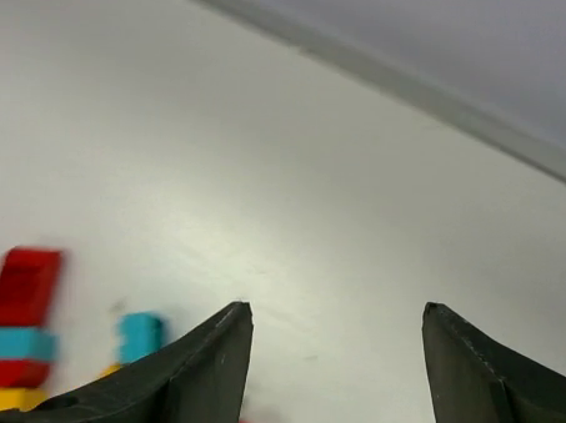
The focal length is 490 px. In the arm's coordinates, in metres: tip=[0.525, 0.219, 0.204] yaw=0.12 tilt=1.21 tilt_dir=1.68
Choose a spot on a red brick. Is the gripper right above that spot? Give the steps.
Red brick: pixel (25, 286)
Spot straight below the gripper: (333, 376)
Offset right in the picture ≈ -0.210 m
Offset up in the picture ≈ 0.058 m
Picture right, in the arm's axes = (cos(yaw), sin(yaw)) = (cos(0.12), sin(0.12)) = (0.993, 0.120)
Picture up, in the arm's axes = (-sin(yaw), cos(yaw)) = (-0.120, 0.993)
Move = offset right × picture right + offset up × picture up = -0.210 × (0.993, 0.120) + 0.058 × (-0.120, 0.993) = (-0.215, 0.032) m
New position = tip + move = (0.525, 0.219) + (-0.215, 0.032) = (0.310, 0.251) m
Length of the move = √((-0.215)² + 0.032²) = 0.217 m
Lined up (within 0.02 m)? 0.217 ≥ 0.02, so no
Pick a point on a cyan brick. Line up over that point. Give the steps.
Cyan brick: pixel (140, 333)
Spot straight below the gripper: (333, 376)
Offset right in the picture ≈ -0.123 m
Offset up in the picture ≈ 0.024 m
Picture right, in the arm's axes = (cos(yaw), sin(yaw)) = (cos(0.12), sin(0.12)) = (0.993, 0.120)
Picture up, in the arm's axes = (-sin(yaw), cos(yaw)) = (-0.120, 0.993)
Move = offset right × picture right + offset up × picture up = -0.123 × (0.993, 0.120) + 0.024 × (-0.120, 0.993) = (-0.125, 0.009) m
New position = tip + move = (0.525, 0.219) + (-0.125, 0.009) = (0.400, 0.228) m
Length of the move = √((-0.125)² + 0.009²) = 0.125 m
Lined up already (within 0.02 m)? 0.125 ≥ 0.02, so no
